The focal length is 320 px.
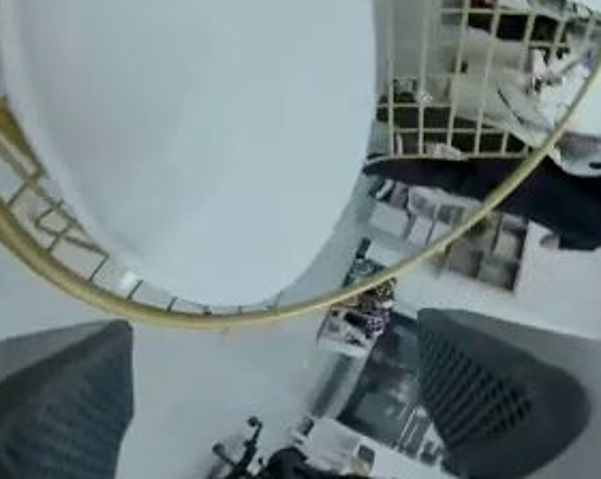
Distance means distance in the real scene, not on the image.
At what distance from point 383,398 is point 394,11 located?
183.45 inches

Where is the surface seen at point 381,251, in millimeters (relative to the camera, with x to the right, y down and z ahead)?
(636, 102, 2544)

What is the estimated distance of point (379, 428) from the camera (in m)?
4.368

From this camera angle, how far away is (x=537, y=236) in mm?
2176

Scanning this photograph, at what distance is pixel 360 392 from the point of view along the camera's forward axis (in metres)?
4.574

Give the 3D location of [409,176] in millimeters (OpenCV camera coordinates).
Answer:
(583, -319, 1650)

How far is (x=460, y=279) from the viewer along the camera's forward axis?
2.216 m

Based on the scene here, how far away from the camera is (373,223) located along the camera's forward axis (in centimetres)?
222.2

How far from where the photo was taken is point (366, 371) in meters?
4.635

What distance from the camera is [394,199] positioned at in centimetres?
228.7

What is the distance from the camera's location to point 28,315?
0.525m
